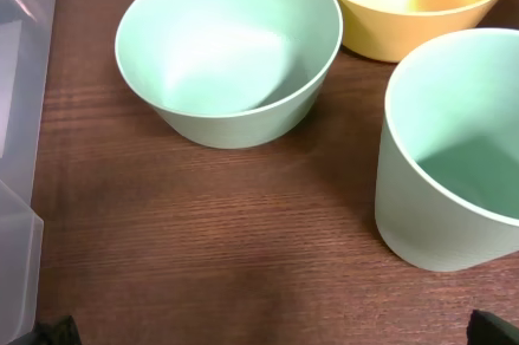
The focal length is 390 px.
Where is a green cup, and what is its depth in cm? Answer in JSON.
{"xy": [512, 162], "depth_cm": 16.6}
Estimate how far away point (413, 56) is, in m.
0.13
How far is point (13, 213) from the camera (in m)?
0.20
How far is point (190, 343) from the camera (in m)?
0.18
